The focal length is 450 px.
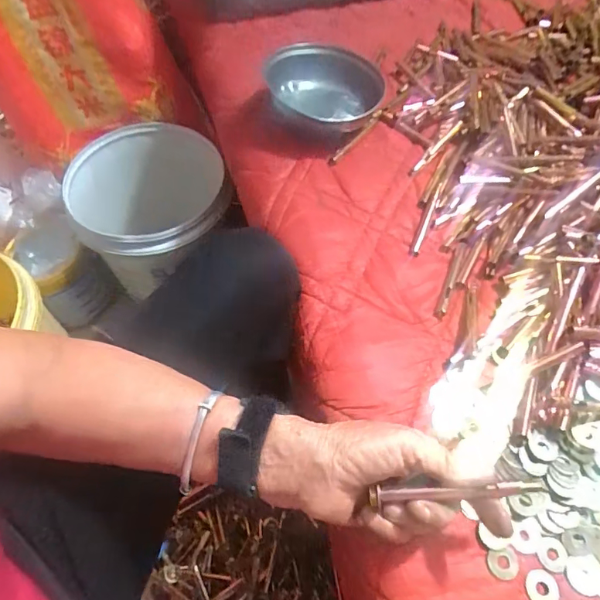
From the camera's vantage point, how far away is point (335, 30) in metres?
0.736

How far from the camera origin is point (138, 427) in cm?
30.1

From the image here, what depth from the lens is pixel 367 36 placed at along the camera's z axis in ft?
2.499

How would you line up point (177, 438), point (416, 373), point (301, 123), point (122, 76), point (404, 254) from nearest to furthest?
1. point (177, 438)
2. point (416, 373)
3. point (404, 254)
4. point (301, 123)
5. point (122, 76)

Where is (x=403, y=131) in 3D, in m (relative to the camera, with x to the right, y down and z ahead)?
(0.123, -0.201, 0.536)

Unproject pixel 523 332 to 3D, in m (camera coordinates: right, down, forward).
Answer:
(0.202, 0.029, 0.404)

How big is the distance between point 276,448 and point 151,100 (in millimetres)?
768

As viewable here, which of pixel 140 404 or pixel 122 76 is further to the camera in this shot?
pixel 122 76

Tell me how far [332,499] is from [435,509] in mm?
66

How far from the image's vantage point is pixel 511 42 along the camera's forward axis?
62.3cm

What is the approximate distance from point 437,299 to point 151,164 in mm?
689

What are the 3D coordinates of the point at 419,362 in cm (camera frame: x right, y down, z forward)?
(10.5, 5.5, 39.5)

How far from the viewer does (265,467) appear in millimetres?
288

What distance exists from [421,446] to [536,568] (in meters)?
0.135

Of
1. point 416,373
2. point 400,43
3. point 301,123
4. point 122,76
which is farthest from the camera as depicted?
point 122,76

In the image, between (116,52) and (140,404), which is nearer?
(140,404)

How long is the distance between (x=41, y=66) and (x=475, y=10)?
0.695 meters

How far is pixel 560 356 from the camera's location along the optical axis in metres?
0.374

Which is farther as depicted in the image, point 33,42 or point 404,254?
point 33,42

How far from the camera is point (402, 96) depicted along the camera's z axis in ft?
1.891

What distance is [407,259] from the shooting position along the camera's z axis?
455mm

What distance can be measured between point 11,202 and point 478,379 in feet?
2.927

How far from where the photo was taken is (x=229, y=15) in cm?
75.4
